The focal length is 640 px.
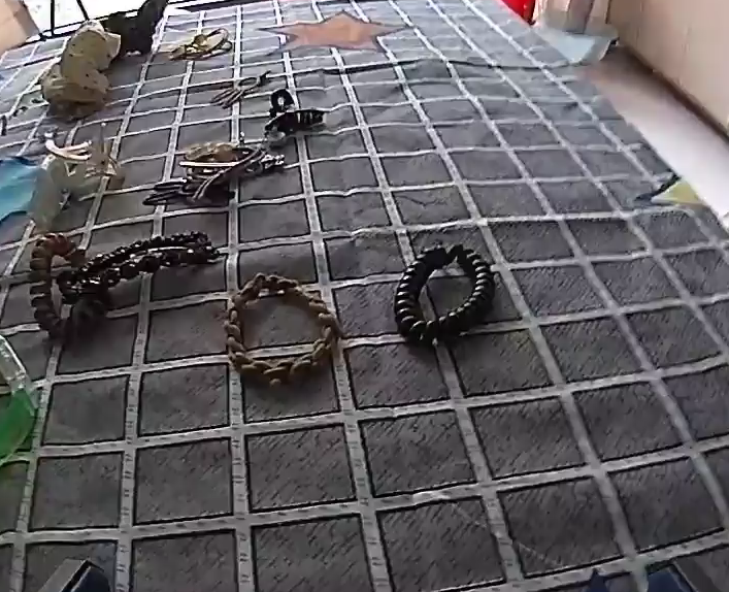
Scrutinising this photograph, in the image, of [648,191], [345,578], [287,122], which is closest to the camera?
[345,578]

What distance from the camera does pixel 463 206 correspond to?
0.345 metres

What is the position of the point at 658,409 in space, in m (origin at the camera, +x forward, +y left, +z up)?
(0.235, -0.119, -0.043)

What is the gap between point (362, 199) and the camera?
13.86 inches

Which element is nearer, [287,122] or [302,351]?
[302,351]

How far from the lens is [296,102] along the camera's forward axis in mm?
455

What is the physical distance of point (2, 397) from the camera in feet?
0.822

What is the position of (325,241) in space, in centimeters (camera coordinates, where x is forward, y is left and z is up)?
(32.3, 2.0, 2.8)

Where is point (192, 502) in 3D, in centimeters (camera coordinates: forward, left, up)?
(21.1, 6.2, -7.2)

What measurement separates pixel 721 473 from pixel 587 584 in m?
0.075

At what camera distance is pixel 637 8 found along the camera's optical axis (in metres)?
1.846

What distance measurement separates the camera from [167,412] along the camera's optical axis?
0.242 meters

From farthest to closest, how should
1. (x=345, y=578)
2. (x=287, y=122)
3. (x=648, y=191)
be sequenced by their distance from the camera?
(x=287, y=122)
(x=648, y=191)
(x=345, y=578)

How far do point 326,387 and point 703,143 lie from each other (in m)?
1.751

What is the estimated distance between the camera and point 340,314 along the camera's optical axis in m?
0.282

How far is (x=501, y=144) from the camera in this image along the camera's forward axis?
40.1cm

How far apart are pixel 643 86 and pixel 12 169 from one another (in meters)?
1.996

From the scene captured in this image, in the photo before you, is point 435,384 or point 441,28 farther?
point 441,28

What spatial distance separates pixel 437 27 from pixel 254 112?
25.7 cm

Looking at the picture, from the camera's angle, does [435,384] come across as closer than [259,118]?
Yes

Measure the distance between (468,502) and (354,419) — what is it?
2.16 inches

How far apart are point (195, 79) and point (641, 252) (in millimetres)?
383

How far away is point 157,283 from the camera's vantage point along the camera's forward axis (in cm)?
30.0
